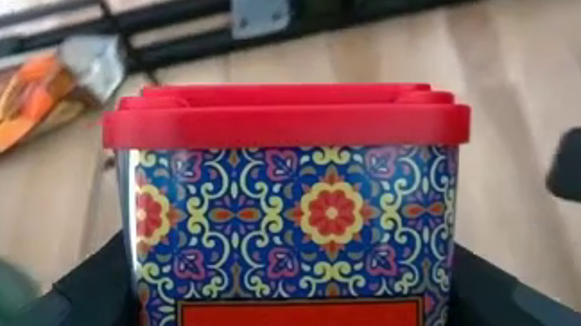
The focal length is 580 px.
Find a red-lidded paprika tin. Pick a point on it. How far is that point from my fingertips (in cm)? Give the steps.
Where the fingertips would meet: pixel (273, 241), depth ≈ 11.0 cm
Red-lidded paprika tin: pixel (289, 180), depth ≈ 6.9 cm
Forward = object depth - fingertip depth = 6.9 - 11.0 = -4.1 cm
Right of the fingertips ≈ -0.2 cm
Down from the fingertips ≈ -1.4 cm
Straight-line distance = √(forward² + right² + down²) = √((-4.1)² + (-0.2)² + (-1.4)²) = 4.3 cm
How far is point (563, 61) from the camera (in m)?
0.42
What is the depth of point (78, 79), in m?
0.35
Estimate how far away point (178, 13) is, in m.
0.56
